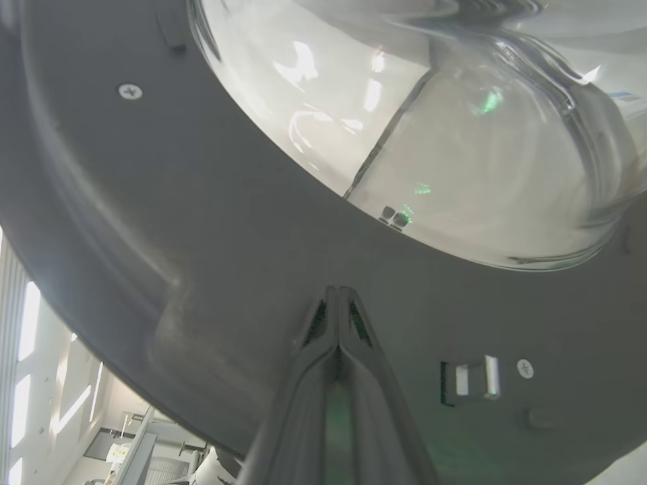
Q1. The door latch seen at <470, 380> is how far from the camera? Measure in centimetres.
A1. roughly 11.5 centimetres

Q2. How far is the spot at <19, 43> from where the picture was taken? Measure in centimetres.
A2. roughly 11.2 centimetres

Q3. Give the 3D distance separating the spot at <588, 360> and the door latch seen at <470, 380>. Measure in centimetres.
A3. roughly 6.5 centimetres

